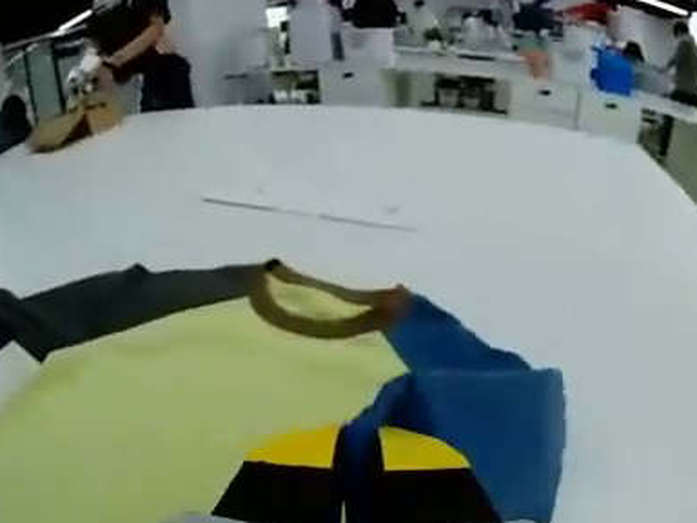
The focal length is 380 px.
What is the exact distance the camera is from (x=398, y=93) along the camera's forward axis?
2.47 metres

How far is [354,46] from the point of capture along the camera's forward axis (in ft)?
6.95

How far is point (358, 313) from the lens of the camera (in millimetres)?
291

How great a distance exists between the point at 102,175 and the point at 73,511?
677 millimetres

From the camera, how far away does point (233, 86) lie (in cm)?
265.1

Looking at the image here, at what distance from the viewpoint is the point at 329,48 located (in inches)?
83.85

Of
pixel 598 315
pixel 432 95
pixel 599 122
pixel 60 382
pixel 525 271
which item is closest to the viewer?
pixel 60 382

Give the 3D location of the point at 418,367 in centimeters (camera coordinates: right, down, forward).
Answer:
(4.6, 7.0, 24.5)

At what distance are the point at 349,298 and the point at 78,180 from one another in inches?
26.42

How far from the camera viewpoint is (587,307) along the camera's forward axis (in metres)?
0.28

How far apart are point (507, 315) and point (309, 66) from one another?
2327 millimetres

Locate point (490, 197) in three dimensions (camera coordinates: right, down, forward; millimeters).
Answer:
(186, -83, 473)

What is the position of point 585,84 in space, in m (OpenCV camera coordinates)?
(1.388, -1.022, 1.766)

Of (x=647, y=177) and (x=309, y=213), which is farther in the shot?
(x=647, y=177)

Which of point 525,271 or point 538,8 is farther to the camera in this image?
point 538,8

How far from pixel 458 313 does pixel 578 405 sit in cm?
12.0

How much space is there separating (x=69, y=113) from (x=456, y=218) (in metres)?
1.28

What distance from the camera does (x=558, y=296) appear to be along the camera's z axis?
30.1 centimetres

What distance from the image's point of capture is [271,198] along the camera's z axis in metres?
0.49

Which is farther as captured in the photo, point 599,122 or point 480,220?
point 599,122

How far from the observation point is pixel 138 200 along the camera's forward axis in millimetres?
516

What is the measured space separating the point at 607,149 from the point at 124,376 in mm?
903

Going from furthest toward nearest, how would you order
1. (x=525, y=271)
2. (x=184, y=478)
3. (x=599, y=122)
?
(x=599, y=122)
(x=525, y=271)
(x=184, y=478)
